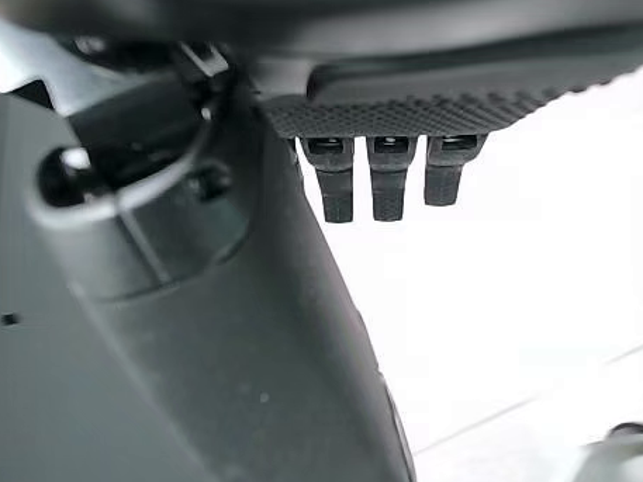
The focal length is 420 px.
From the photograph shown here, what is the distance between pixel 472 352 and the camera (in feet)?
1.621

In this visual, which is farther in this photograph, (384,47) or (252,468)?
(252,468)

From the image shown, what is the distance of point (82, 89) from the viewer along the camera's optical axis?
5.6cm

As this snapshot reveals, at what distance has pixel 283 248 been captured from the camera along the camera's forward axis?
2.61 inches

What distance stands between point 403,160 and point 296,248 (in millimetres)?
67

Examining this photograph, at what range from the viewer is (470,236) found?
1.748ft

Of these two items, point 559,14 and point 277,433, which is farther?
point 277,433

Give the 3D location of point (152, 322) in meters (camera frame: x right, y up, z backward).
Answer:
(-0.024, -0.012, -0.061)

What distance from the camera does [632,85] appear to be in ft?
1.549

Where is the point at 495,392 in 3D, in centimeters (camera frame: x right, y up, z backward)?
(19.7, -17.2, -46.7)

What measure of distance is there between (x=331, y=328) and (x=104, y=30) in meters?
0.054

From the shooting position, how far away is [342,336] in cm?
7.7

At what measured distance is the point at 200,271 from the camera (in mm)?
59

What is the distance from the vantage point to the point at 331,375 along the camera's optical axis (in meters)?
0.075

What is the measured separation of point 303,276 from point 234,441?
1.23 inches

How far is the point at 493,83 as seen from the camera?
0.064 meters

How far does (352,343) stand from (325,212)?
76 millimetres

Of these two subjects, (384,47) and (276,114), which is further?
(276,114)

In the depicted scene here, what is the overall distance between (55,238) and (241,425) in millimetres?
40

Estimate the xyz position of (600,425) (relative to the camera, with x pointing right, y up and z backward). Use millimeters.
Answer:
(275, -182, -404)

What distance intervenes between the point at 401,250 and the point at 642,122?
306mm
